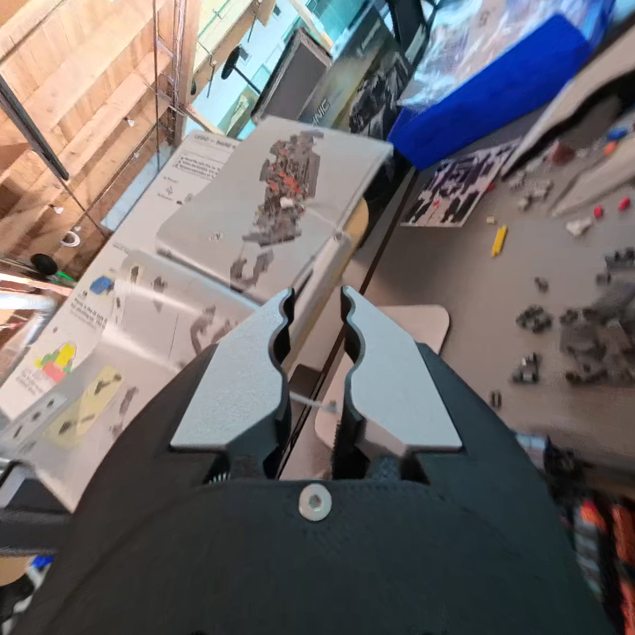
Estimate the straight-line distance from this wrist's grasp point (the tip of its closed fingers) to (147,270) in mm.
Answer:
228

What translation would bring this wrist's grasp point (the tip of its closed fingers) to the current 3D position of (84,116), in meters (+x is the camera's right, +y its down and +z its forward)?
(-3.704, -3.174, 4.078)

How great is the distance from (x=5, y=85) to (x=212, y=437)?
4105 mm

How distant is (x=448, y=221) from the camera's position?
429 millimetres

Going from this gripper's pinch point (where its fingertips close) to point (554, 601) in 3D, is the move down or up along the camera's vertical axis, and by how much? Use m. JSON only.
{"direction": "down", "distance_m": 0.057}

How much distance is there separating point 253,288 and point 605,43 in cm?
31.3

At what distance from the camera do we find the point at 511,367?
0.836 ft

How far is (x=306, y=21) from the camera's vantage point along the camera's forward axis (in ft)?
14.565

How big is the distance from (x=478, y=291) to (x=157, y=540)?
1.195ft

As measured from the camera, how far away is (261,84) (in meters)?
4.815

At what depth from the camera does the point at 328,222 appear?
29.6cm

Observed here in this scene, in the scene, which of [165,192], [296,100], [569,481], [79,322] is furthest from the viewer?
[296,100]

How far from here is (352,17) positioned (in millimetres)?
4239

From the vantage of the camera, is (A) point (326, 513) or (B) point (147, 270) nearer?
(A) point (326, 513)

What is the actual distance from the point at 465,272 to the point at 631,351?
18.3 cm

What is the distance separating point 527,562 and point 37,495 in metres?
0.727

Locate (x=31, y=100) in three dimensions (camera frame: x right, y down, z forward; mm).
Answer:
(-3426, -2595, 3189)

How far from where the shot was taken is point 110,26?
353.4 cm

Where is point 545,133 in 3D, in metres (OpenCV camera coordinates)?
(0.168, -0.135, 0.196)

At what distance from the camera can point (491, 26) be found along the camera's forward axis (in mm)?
422

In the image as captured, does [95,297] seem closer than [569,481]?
No

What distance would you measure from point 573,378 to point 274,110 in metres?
0.918

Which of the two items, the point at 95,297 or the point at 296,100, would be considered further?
the point at 296,100

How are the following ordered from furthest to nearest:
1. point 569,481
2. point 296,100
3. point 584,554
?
1. point 296,100
2. point 569,481
3. point 584,554

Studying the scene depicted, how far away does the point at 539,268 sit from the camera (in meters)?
0.282

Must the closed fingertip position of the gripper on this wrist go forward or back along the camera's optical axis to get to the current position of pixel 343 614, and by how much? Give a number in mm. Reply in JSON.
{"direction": "back", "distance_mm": 114}

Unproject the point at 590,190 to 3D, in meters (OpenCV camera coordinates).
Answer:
(0.180, -0.084, 0.175)
